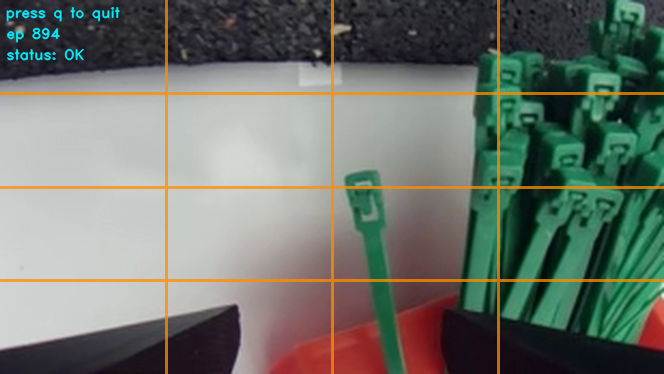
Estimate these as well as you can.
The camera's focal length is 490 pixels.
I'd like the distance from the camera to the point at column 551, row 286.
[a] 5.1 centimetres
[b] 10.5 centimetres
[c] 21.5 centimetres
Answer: b
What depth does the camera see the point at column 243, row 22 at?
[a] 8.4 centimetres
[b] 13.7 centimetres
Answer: b
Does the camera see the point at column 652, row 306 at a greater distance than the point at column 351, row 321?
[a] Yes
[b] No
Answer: b
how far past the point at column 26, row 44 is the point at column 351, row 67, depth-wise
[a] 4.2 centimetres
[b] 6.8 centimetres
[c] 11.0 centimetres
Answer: a
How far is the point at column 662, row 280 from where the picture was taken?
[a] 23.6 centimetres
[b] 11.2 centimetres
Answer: b
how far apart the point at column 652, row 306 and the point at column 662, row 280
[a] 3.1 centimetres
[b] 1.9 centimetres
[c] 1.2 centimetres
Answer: a
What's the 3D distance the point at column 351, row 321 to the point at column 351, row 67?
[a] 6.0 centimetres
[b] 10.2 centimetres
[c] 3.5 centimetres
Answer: b
